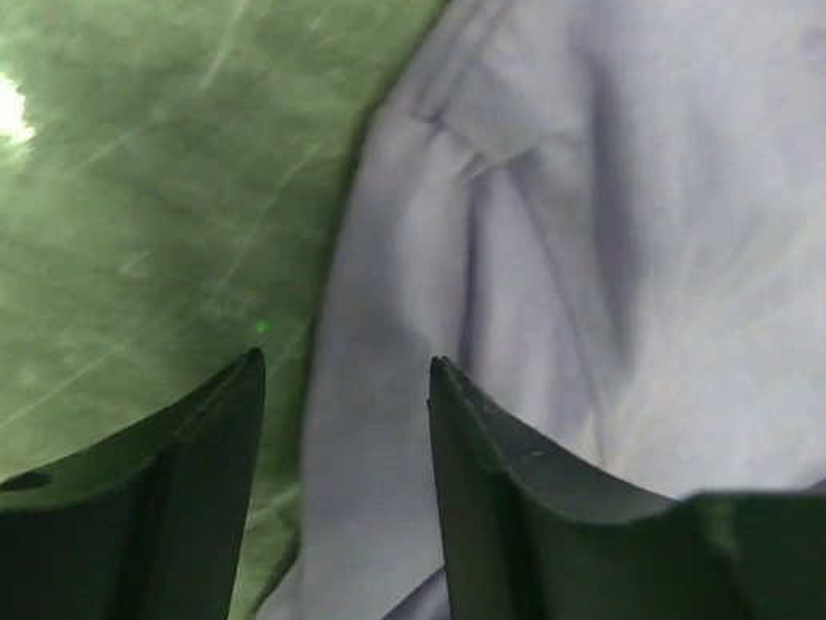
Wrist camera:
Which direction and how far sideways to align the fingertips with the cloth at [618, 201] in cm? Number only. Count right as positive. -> 7.0
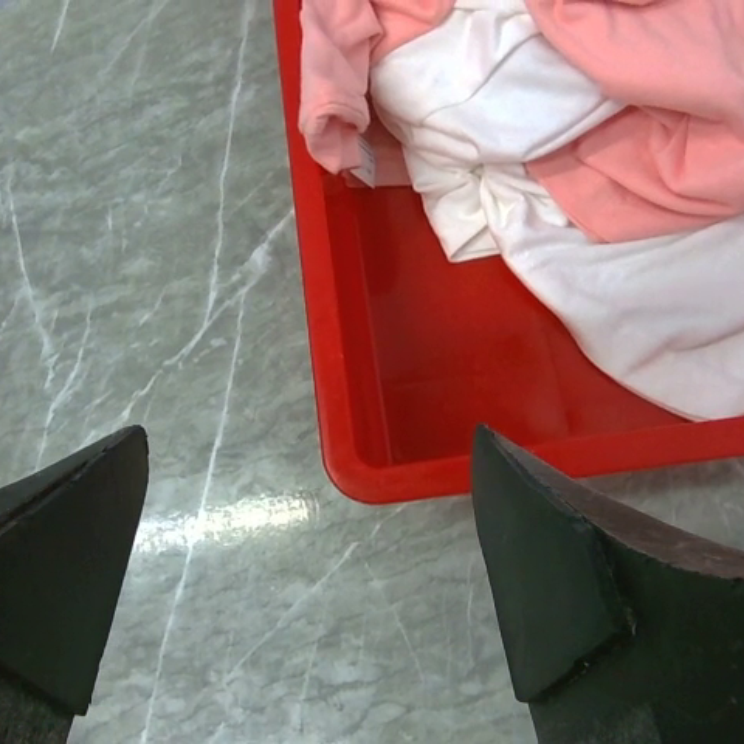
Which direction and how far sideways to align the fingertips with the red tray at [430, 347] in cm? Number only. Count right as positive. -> 5.8
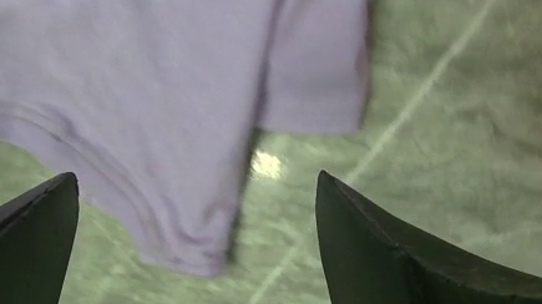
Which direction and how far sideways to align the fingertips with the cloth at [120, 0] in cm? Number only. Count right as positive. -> -4.4
